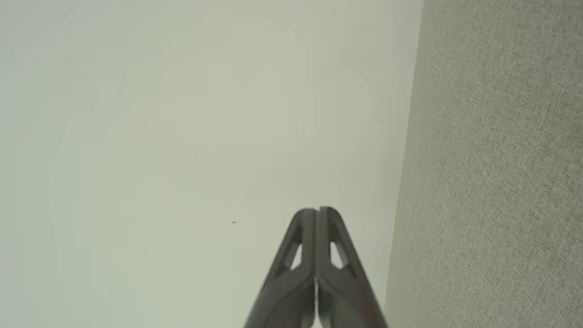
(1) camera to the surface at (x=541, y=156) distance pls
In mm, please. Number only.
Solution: 187
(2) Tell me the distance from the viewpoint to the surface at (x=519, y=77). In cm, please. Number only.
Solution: 21.0
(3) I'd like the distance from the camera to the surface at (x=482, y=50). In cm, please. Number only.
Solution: 25.9
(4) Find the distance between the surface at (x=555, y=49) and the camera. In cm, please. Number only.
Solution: 18.3
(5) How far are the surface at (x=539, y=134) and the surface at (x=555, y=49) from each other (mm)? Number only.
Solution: 42
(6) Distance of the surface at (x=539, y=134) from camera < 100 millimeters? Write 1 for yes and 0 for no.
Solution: 0
